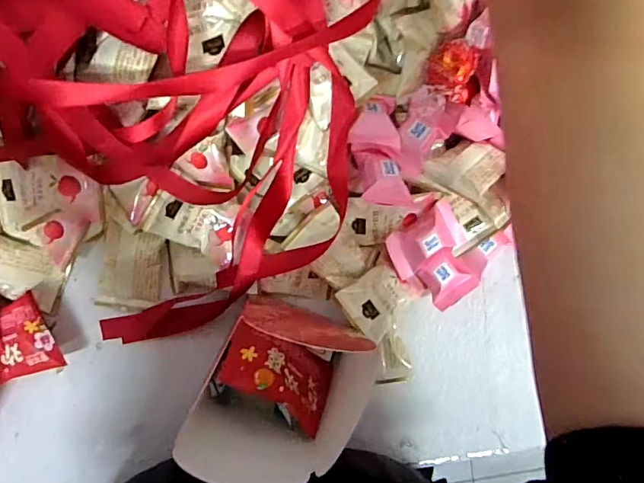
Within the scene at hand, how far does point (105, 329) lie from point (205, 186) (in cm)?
12.5

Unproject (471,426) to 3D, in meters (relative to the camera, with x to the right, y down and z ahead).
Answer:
(0.113, 0.139, 0.355)

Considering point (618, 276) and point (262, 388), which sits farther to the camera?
point (262, 388)

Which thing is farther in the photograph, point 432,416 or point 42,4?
point 432,416

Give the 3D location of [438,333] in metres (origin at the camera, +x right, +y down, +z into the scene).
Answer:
(0.088, 0.070, 0.358)

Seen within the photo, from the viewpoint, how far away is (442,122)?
1.009ft

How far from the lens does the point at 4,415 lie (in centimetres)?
32.3

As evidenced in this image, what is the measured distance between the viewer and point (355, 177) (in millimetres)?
319

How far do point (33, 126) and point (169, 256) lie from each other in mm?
121

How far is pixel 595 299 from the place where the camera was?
0.188m

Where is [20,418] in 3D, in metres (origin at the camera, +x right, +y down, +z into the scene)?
(-0.209, 0.123, 0.327)

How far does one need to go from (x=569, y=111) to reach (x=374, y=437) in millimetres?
265

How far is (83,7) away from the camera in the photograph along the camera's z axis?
22.6cm

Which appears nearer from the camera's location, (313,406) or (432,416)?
(313,406)

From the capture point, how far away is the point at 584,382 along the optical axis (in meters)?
0.186

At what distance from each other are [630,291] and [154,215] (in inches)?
10.22

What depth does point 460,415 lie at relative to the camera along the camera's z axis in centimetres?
35.7

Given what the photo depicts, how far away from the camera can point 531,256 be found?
196mm

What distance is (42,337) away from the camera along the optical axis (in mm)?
310

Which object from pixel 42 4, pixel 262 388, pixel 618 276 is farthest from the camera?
pixel 262 388

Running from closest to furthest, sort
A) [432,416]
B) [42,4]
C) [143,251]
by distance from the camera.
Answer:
[42,4] → [143,251] → [432,416]

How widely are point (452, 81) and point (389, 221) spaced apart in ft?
0.319

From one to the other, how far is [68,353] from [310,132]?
22.7cm
